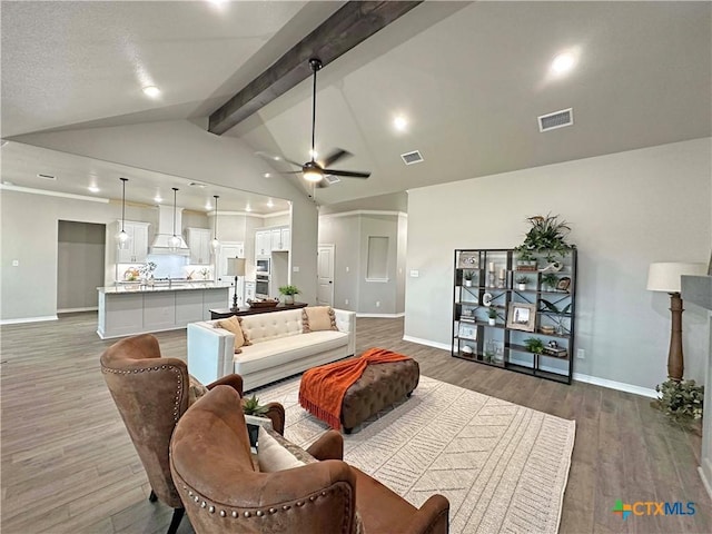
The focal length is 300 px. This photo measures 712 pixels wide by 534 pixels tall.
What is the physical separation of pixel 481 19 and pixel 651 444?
4.01 metres

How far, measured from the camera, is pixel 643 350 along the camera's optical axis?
3.65m

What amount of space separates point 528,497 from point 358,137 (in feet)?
15.3

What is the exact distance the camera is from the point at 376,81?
3.65 m

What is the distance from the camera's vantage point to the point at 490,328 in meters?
4.87

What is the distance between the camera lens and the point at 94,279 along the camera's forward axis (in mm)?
8344

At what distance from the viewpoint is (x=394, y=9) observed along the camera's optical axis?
2.49 m

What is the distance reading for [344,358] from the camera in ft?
14.8

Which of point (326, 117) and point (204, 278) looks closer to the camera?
point (326, 117)

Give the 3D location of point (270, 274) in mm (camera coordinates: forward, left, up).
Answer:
(8617, 2456, -209)

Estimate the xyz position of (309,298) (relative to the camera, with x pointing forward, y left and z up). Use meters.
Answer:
(7.24, 1.12, -0.77)

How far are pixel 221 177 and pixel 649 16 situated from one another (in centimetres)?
585

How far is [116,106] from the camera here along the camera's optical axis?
3.58 metres

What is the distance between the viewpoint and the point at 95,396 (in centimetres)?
322

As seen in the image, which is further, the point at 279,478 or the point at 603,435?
the point at 603,435

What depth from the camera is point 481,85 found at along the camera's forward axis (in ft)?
11.0

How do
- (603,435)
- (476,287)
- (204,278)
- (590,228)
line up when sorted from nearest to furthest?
1. (603,435)
2. (590,228)
3. (476,287)
4. (204,278)

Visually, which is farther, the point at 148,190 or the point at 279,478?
the point at 148,190

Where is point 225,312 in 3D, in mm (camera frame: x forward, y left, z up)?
(4441, 1945, -670)

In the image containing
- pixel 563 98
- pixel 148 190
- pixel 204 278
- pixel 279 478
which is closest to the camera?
pixel 279 478

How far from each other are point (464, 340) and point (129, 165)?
5983 millimetres

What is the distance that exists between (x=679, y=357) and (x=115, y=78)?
6.41 metres

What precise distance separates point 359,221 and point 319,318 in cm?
461
